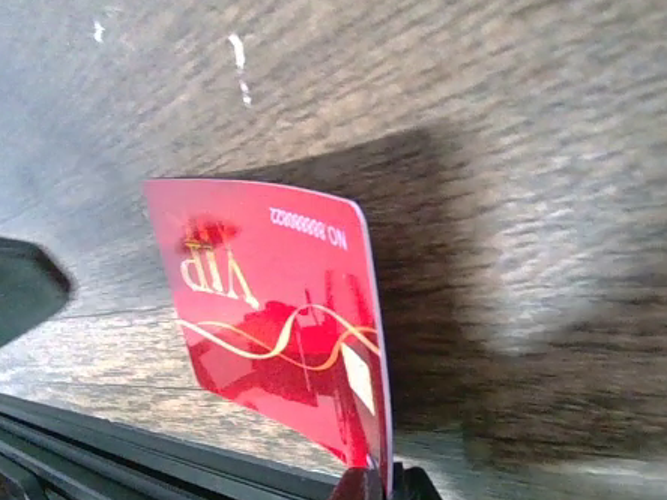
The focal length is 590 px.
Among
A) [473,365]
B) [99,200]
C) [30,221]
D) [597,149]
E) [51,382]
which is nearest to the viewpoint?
[597,149]

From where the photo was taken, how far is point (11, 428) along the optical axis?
403 mm

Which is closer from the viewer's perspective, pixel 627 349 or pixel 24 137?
pixel 627 349

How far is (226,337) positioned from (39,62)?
0.290 feet

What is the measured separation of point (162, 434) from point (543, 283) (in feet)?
0.49

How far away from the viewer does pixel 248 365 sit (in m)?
0.13

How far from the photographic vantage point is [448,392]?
3.54 inches

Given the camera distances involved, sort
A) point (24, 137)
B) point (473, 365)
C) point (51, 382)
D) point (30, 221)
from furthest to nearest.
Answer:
point (51, 382) > point (30, 221) > point (24, 137) > point (473, 365)

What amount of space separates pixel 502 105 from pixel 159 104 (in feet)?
0.26

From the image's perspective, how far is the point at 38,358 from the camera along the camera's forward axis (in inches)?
10.23

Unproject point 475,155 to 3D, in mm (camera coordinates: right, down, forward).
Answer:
(18, -12, 74)

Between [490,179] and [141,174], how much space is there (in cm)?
9.2

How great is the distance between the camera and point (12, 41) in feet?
0.55

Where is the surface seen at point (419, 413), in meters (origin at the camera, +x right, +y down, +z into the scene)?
(0.015, 0.027, 0.096)

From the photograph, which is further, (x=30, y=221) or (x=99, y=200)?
(x=30, y=221)

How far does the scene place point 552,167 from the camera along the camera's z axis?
67 mm

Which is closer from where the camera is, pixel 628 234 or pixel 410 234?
pixel 628 234

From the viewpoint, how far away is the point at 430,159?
7.9 centimetres

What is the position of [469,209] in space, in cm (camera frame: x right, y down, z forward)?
(1.8, -0.5, 7.7)

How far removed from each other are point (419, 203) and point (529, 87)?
0.89 inches

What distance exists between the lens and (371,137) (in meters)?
0.09

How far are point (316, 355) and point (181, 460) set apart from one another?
12.3 centimetres

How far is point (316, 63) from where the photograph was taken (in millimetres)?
89
